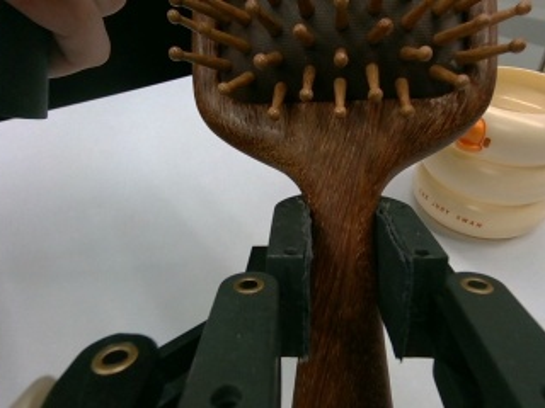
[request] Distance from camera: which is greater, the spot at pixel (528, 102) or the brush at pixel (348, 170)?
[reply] The spot at pixel (528, 102) is further away.
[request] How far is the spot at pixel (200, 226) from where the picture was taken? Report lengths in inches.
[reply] I'd say 11 in.
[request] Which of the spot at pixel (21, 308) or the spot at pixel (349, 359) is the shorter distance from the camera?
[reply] The spot at pixel (349, 359) sits closer.
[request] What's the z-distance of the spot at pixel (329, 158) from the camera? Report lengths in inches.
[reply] About 3 in.
